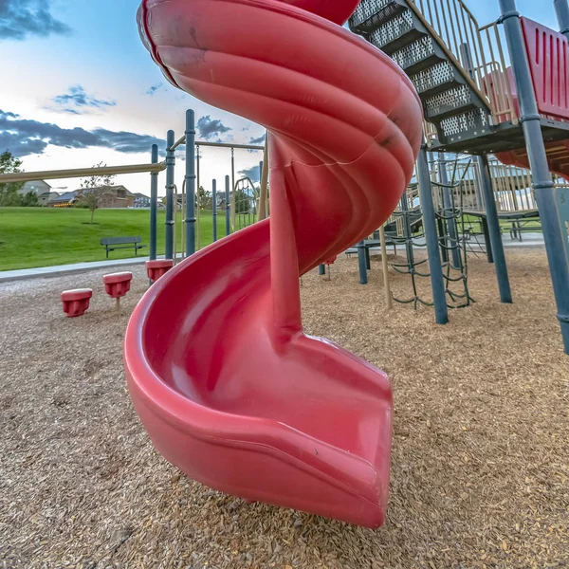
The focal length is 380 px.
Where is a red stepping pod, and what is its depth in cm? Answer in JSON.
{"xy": [118, 284], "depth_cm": 492.3}
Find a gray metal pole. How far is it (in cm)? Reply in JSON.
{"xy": [432, 241], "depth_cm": 387.4}
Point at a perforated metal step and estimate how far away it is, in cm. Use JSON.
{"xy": [418, 55], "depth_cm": 371.6}
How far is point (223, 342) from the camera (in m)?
2.078
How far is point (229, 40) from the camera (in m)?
1.470
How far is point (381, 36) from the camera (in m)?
3.808
